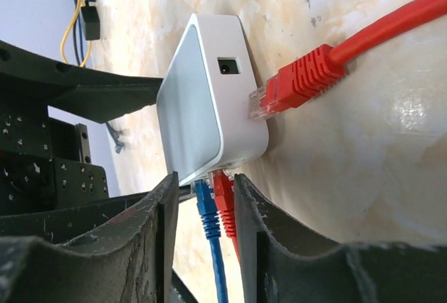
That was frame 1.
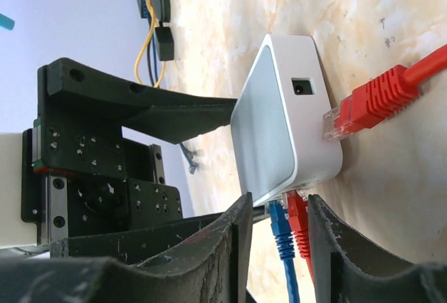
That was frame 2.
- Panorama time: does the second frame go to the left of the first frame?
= yes
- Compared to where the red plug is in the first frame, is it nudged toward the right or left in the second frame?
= right
